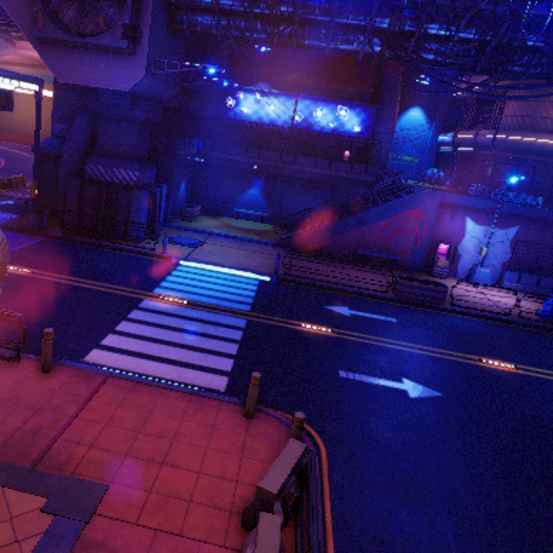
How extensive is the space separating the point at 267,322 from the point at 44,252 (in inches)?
417

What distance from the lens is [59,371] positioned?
10568mm

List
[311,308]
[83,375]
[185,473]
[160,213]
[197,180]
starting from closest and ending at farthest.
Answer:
[185,473] → [83,375] → [311,308] → [160,213] → [197,180]

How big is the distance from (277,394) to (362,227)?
657 inches

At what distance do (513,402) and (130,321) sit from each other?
38.2ft

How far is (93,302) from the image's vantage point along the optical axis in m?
15.1

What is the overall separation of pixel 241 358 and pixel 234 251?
1170 centimetres

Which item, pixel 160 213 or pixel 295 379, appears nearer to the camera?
pixel 295 379

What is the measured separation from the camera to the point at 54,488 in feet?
24.2

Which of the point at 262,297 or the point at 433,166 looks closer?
the point at 262,297

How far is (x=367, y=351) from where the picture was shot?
15650mm

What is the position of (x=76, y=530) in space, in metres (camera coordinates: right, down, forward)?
(-3.01, 3.78, 6.77)

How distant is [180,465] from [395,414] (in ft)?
19.8

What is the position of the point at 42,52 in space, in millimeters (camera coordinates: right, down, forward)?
(-10133, -9697, 18154)

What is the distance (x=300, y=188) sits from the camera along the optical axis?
107 ft

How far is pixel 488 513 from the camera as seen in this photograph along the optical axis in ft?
31.0

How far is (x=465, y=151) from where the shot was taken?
36.5m

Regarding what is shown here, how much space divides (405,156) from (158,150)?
26128 millimetres

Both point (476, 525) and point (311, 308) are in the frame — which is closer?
point (476, 525)

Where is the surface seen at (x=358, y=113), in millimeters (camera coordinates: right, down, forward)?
(6485, -13311, 37094)

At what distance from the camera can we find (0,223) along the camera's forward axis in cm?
2243

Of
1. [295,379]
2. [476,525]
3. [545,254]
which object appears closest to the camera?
[476,525]

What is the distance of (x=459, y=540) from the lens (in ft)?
28.4
